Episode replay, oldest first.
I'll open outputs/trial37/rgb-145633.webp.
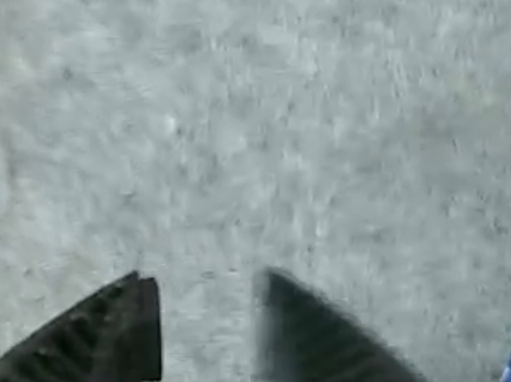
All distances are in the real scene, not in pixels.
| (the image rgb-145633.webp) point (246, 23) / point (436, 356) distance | 137 mm |
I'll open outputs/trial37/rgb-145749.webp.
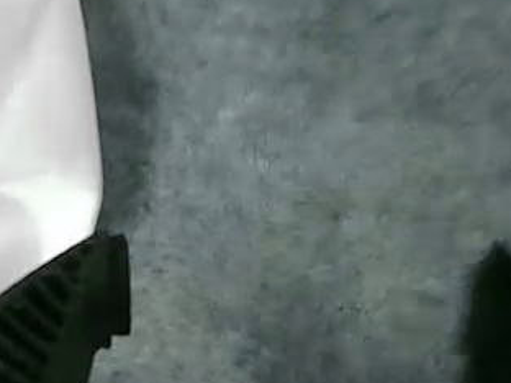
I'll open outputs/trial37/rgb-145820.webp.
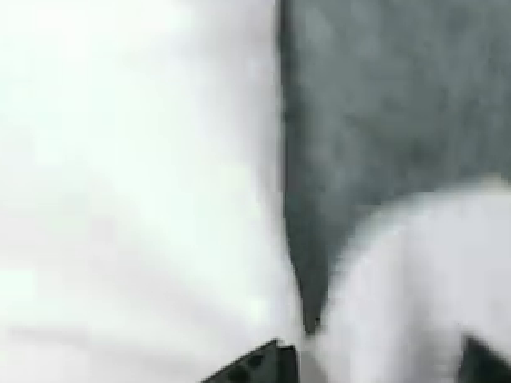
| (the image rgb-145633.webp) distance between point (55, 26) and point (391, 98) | 119 mm |
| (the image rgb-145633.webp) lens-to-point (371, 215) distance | 278 mm |
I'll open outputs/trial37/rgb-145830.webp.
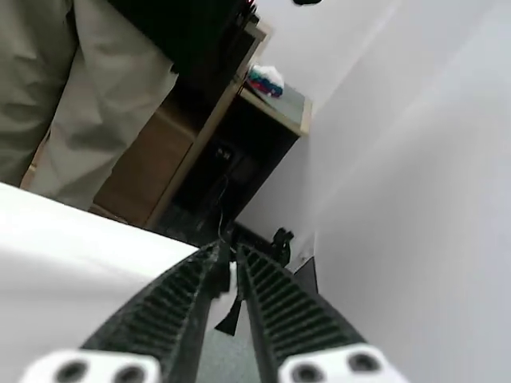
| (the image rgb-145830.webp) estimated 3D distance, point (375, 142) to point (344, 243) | 369 mm |
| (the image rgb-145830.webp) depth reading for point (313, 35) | 1357 mm |
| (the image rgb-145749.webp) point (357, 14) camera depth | 179 mm |
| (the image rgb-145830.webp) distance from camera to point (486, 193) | 665 mm |
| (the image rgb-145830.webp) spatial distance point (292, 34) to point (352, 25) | 216 mm |
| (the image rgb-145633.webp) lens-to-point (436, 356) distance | 284 mm |
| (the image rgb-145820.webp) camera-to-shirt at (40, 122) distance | 135 mm |
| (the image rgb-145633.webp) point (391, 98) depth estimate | 277 mm |
